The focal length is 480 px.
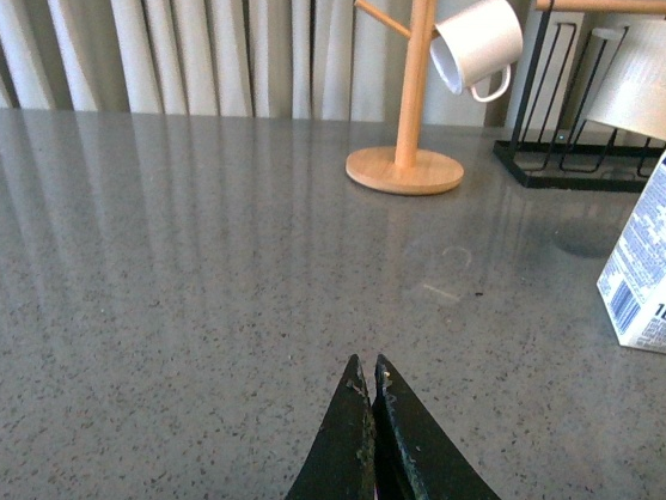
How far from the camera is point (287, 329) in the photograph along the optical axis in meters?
0.284

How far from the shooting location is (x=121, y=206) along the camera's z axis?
1.393ft

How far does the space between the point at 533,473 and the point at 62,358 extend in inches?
9.40

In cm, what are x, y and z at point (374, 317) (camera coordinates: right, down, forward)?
(2.6, 4.2, 29.9)

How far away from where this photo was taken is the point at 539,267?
36.9 cm

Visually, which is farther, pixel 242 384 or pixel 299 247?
pixel 299 247

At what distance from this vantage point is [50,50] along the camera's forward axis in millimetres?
688

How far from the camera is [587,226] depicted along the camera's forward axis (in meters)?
0.440

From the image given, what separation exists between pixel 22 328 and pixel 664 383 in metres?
0.362

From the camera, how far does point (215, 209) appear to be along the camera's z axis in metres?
0.429

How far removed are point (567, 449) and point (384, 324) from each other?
4.55 inches

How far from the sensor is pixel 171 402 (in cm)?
22.6

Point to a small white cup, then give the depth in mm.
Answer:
(480, 46), 441 mm

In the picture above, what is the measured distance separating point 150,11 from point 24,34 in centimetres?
18.8

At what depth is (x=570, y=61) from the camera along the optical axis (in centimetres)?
63.3

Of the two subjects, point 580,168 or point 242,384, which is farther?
point 580,168

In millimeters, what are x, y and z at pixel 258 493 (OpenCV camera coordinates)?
(-30, 98, 188)
